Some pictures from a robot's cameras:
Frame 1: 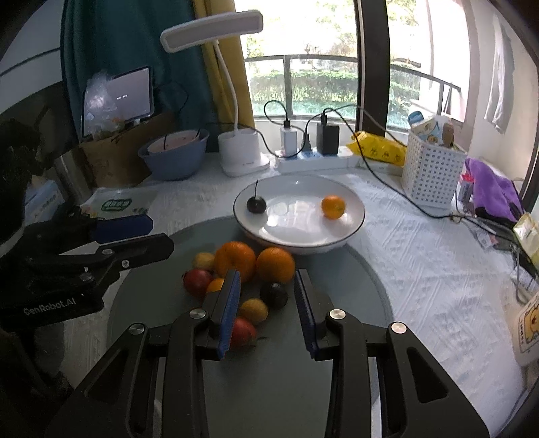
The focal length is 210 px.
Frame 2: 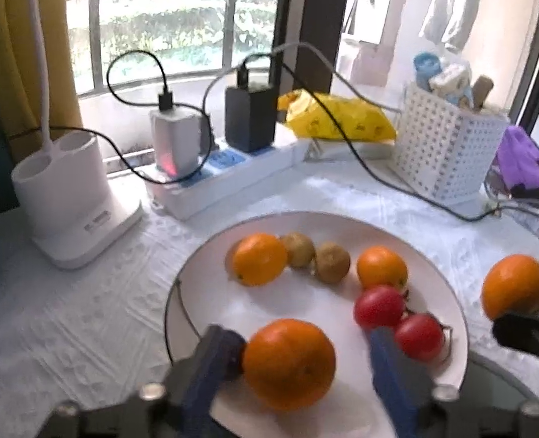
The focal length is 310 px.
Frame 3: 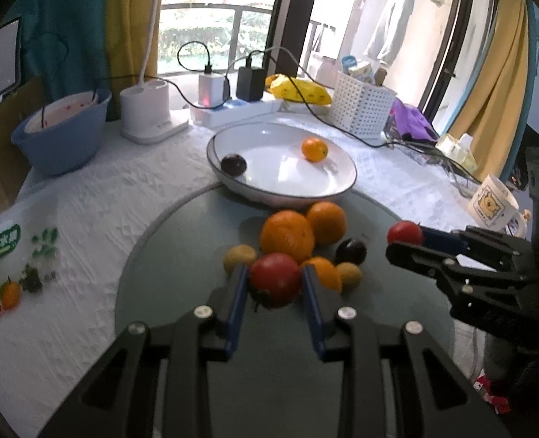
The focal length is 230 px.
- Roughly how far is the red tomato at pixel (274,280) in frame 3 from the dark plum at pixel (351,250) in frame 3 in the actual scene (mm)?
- 91 mm.
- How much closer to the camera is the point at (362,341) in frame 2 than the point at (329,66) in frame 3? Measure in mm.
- 1561 mm.
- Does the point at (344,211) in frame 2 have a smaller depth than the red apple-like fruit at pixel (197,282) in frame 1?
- No.
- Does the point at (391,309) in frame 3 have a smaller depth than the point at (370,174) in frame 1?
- Yes.
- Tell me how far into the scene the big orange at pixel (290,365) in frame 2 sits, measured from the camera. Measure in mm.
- 115 mm.
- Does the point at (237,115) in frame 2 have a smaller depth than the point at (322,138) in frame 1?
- Yes.
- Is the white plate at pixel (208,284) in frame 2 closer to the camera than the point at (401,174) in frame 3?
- Yes.
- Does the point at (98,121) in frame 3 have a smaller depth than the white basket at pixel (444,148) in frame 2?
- Yes.
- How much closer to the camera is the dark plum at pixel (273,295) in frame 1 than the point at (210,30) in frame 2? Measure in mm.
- 222 mm.
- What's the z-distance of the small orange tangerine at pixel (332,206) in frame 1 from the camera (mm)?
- 267 mm.
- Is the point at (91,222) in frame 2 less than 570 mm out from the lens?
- Yes.
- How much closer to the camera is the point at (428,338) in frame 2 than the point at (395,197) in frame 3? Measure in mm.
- 140 mm.
